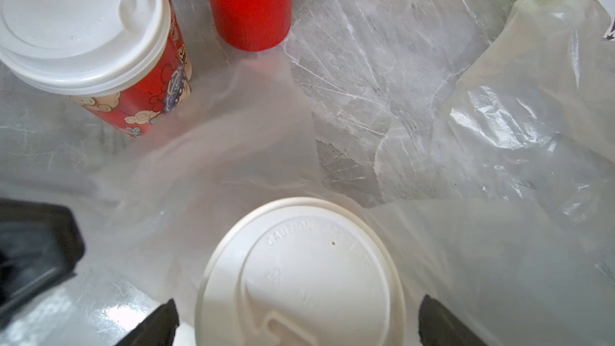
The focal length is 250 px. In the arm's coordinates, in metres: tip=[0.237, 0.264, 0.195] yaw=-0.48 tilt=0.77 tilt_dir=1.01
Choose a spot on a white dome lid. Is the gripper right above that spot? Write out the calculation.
White dome lid: pixel (74, 12)
Going straight down, the gripper lands at: (279, 281)
Error right in the picture ≈ -0.110 m
Error up in the picture ≈ 0.127 m
Picture right, in the arm's axes = (cos(yaw), sin(yaw)) = (cos(-0.48), sin(-0.48)) = (0.887, -0.462)
Picture up, in the arm's axes = (-sin(yaw), cos(yaw)) = (0.462, 0.887)
Move = error right × picture right + error up × picture up = -0.110 × (0.887, -0.462) + 0.127 × (0.462, 0.887) = (-0.039, 0.163) m
Goal = tip + move = (0.237, 0.264) + (-0.039, 0.163) = (0.198, 0.427) m
Length of the move = √((-0.039)² + 0.163²) = 0.168 m
Lined up (within 0.02 m)? 0.168 ≥ 0.02, so no
